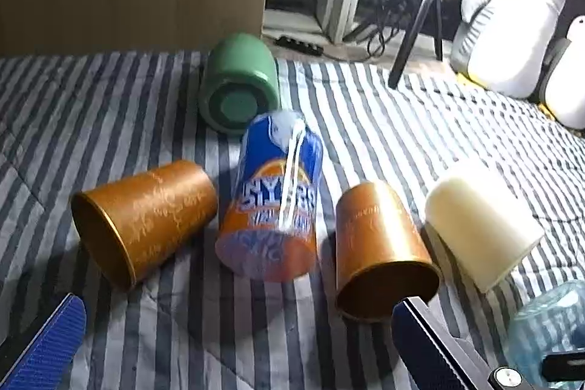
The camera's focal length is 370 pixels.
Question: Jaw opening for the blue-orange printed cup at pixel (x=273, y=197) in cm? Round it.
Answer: ~6 cm

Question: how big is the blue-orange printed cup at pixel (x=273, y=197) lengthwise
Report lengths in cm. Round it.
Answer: ~13 cm

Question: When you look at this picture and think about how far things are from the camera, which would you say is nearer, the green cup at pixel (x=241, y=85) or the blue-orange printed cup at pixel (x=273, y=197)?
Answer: the blue-orange printed cup

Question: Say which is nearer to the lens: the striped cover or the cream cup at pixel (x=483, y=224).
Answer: the striped cover

